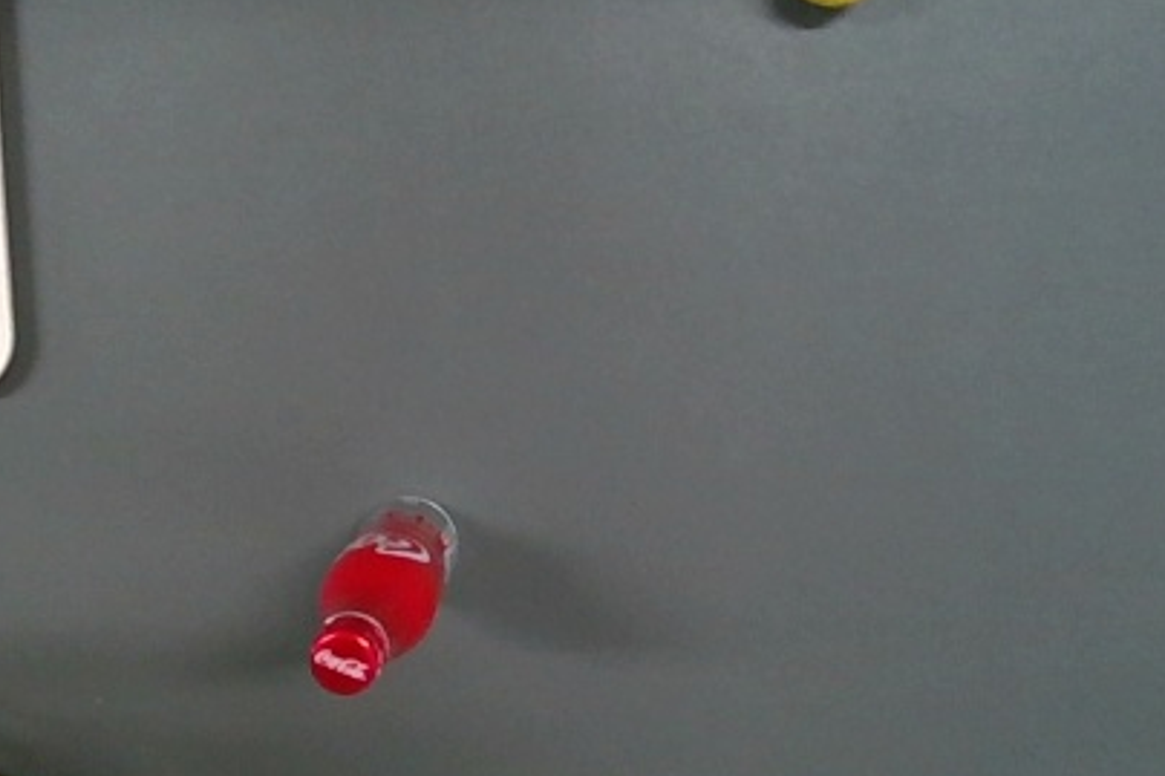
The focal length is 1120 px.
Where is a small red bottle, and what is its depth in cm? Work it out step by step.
Pixel: (382, 592)
Opposite edges: (328, 578), (434, 614)
Apparent size = sqrt((434 - 328)^2 + (614 - 578)^2) = 112 px
Actual size ≈ 5.0 cm
Distance = focal length * actual size / apparent size = 1120 * 5.0 / 112 = 50.0 cm
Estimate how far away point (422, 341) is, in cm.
59.6
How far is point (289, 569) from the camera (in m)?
0.62
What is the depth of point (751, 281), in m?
0.58
